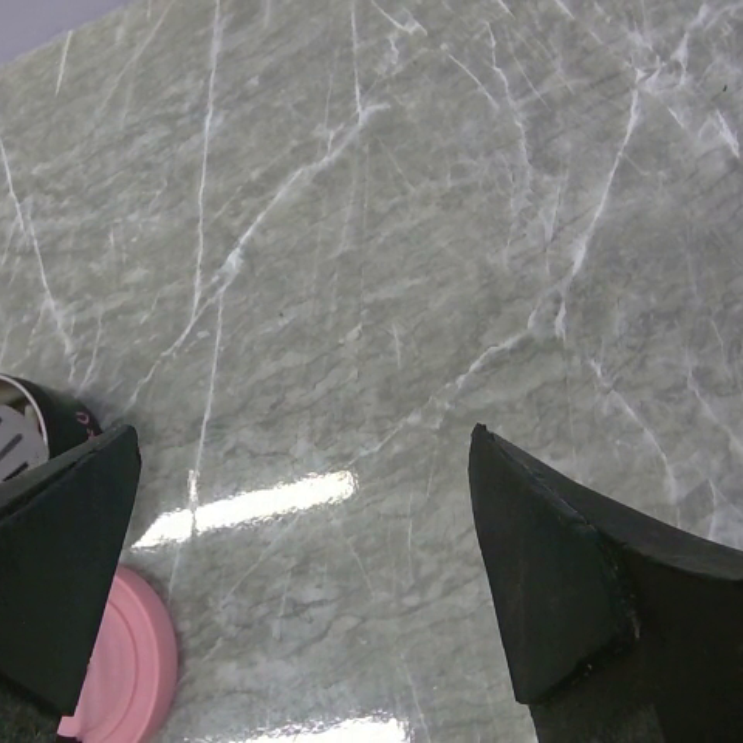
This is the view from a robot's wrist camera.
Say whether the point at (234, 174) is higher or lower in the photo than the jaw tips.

Higher

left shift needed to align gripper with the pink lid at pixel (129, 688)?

Yep

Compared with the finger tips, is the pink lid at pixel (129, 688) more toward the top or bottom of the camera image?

Bottom

